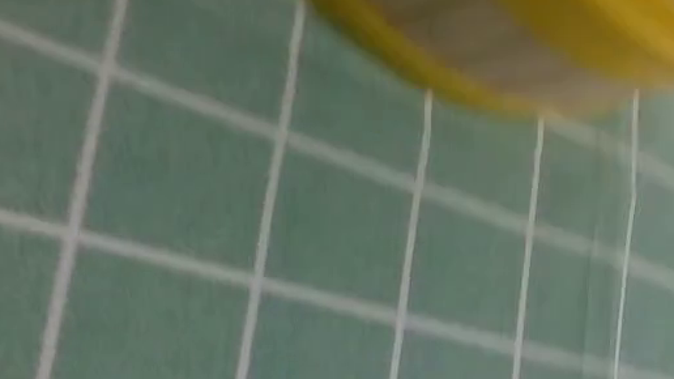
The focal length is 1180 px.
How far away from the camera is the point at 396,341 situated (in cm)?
31.3

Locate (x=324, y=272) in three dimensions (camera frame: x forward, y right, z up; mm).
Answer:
(301, -3, -21)

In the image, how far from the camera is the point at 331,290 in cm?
30.1

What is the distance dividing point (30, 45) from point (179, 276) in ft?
0.191

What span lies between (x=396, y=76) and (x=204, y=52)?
6.1 centimetres

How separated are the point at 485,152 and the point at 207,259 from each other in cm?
10.3

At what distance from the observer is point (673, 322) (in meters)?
0.396

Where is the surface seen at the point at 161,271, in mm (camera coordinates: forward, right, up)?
(271, -39, -19)

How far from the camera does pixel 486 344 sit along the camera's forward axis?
13.16 inches

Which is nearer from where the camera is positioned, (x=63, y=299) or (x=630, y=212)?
(x=63, y=299)

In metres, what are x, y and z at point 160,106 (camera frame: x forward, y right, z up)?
(0.278, -0.040, 0.018)

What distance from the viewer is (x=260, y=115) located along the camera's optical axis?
0.296 metres

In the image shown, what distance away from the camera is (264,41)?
0.301 metres

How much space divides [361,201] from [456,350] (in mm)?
52

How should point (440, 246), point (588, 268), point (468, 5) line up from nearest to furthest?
point (468, 5) → point (440, 246) → point (588, 268)

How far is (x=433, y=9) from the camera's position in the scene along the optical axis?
0.982 ft

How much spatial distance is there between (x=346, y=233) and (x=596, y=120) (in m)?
0.117

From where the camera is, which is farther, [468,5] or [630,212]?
[630,212]

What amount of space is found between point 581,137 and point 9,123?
19.0 centimetres

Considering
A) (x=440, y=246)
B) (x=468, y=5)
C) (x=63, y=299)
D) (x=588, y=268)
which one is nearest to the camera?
(x=63, y=299)

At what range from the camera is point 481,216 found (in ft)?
1.118

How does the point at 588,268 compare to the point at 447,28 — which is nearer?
the point at 447,28

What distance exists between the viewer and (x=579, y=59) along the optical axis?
0.297 m
